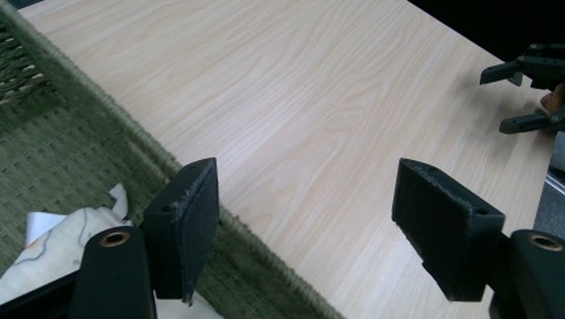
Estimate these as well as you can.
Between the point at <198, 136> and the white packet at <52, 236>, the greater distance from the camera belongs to the point at <198, 136>.
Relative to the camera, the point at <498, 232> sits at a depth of 68 mm.
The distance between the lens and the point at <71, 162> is 259 mm.
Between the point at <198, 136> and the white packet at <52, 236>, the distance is 144 mm.
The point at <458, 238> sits 71 mm from the camera.
